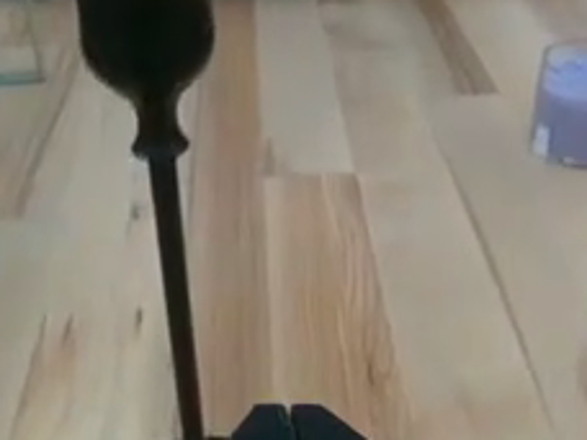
Please estimate how far the point at (x=456, y=168) lies from the point at (x=114, y=322). Report lengths in centimetres. Number only.

18.7

What is the distance between the camera and the point at (x=354, y=310) (centimetres)? Number only.

32.2

Depth reading at the point at (x=456, y=168) (centimetres)? Number only.

41.2

What's the distance to the point at (x=426, y=266) from the camera position (centimetres)? Number only.

34.5

Looking at this photo, what's the depth of the point at (x=114, y=322) (centimetres)? Number only.

31.5

